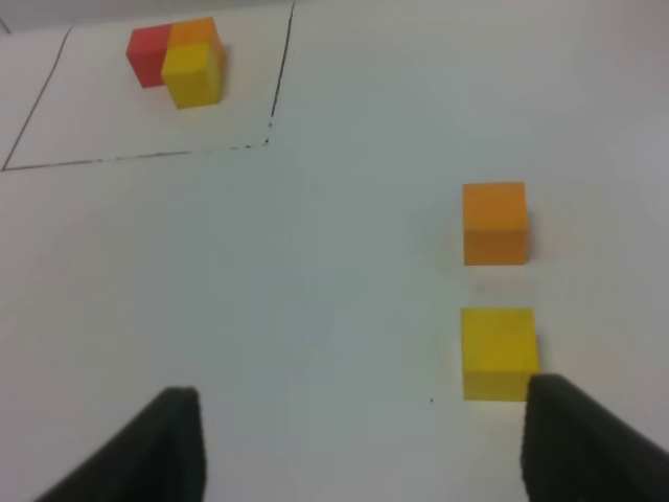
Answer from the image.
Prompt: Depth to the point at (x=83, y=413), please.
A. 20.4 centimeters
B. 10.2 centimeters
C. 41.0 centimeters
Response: C

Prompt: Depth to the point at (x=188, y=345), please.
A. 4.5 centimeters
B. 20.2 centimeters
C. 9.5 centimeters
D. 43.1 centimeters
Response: D

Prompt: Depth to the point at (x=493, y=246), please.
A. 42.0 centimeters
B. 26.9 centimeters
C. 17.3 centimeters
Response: A

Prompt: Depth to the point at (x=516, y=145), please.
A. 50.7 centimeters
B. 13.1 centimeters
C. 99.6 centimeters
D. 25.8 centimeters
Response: A

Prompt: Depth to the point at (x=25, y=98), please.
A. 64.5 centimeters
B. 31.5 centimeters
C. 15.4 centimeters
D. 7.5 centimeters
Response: A

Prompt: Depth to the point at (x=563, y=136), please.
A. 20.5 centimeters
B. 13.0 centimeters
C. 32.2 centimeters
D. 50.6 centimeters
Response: D

